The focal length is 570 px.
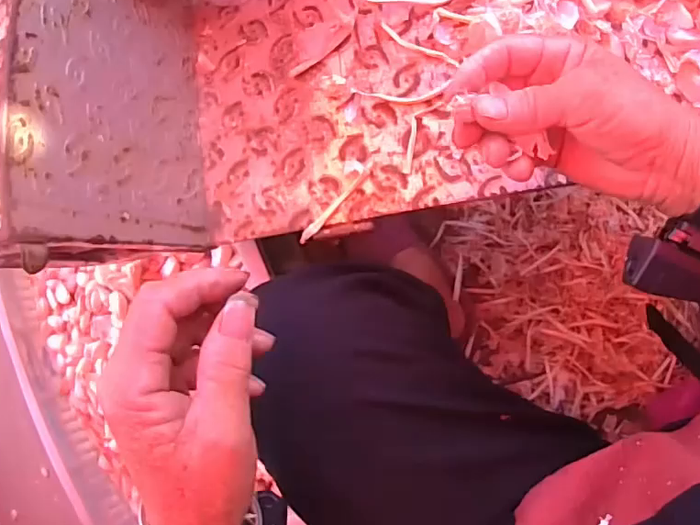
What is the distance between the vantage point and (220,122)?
45.5cm

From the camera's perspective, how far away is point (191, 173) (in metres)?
0.44

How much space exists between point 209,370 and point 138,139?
219 mm

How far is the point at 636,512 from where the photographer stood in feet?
0.86

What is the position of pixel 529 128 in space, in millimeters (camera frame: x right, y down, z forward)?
(86, -65, 259)

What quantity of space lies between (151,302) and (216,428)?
5.4 centimetres

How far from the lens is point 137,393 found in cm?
20.3

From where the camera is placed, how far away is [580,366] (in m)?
0.68

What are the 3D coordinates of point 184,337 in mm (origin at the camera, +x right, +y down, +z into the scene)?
(-80, 36, 261)

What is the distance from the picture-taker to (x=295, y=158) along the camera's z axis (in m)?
0.44

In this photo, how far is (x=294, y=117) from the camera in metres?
0.44

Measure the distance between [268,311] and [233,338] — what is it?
5.44 inches

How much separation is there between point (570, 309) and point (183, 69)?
520 mm

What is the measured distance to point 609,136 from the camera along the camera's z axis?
24.2 cm

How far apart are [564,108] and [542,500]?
21.4 centimetres

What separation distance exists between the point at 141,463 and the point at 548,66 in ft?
0.86

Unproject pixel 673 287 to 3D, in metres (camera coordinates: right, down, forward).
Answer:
(0.172, 0.016, 0.268)

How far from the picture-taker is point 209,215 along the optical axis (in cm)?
45.5
